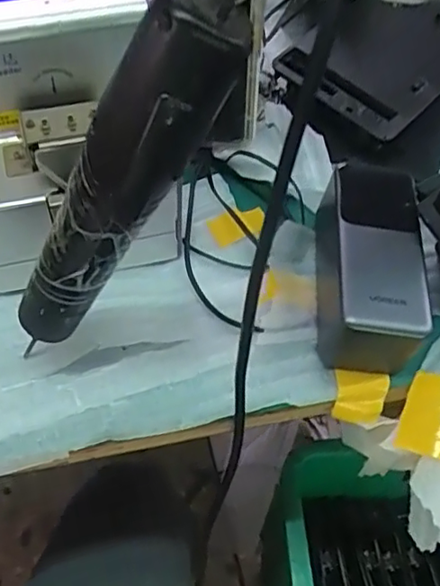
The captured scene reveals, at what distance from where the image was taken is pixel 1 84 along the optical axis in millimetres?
335

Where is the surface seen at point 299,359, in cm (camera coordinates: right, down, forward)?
(4.9, 4.1, 37.0)

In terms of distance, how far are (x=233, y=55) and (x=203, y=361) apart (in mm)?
199

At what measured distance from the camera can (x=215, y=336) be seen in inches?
14.83

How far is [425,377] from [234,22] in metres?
0.248

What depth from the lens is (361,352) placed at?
35.5cm

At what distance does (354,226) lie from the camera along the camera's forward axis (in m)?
0.376

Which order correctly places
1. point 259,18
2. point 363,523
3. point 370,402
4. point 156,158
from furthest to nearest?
point 363,523 > point 259,18 > point 370,402 > point 156,158

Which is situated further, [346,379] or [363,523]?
[363,523]

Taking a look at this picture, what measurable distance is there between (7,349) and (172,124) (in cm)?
21.1

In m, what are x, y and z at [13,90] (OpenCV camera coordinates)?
(-0.115, -0.112, 0.340)

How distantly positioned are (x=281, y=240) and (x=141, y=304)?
99mm

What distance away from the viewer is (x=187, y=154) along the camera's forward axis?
0.778 feet

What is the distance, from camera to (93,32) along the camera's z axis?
338 millimetres

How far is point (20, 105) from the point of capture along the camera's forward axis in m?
0.350

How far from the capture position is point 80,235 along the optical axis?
26.6 cm

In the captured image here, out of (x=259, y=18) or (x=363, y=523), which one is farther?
(x=363, y=523)

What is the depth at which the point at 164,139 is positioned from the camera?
8.75 inches

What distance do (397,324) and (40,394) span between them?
21.1 centimetres

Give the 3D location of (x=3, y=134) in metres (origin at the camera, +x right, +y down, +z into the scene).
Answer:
(-0.125, -0.091, 0.348)

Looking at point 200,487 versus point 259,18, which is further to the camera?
point 200,487

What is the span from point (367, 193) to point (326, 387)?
128mm

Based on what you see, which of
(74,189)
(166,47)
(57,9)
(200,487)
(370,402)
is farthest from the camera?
(200,487)
